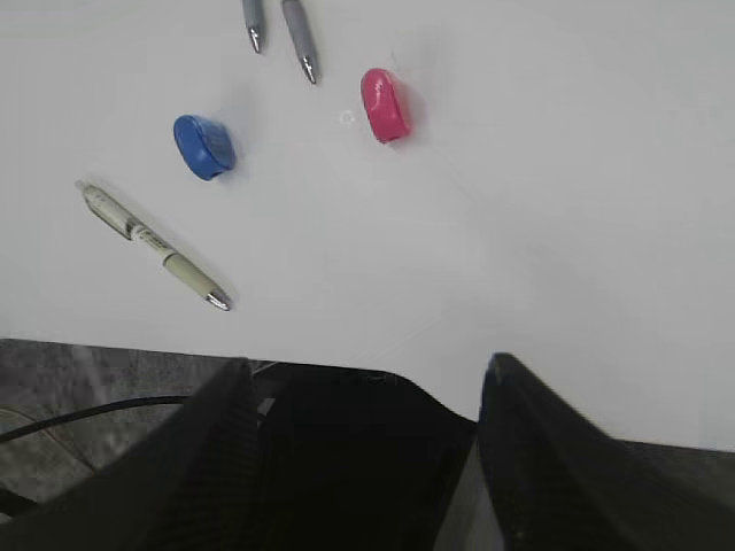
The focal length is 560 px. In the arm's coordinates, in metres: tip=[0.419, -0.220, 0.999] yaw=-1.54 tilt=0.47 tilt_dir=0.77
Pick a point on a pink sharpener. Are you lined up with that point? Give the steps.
Pink sharpener: pixel (385, 105)
Spot straight below the gripper: (477, 268)
Error right in the image: about -0.048 m
Error up in the image: about 0.091 m
Image right, in the arm's axes = (cos(yaw), sin(yaw)) = (cos(-1.54), sin(-1.54)) = (0.031, -1.000)
Image up, in the arm's axes = (-sin(yaw), cos(yaw)) = (1.000, 0.031)
Move = error right * image right + error up * image up = -0.048 * (0.031, -1.000) + 0.091 * (1.000, 0.031) = (0.090, 0.051) m
New position = tip + move = (0.419, -0.220) + (0.090, 0.051) = (0.509, -0.169) m
Length of the move = sqrt(0.090^2 + 0.051^2) = 0.103 m
Lined up (within 0.02 m)? 0.103 >= 0.02, so no
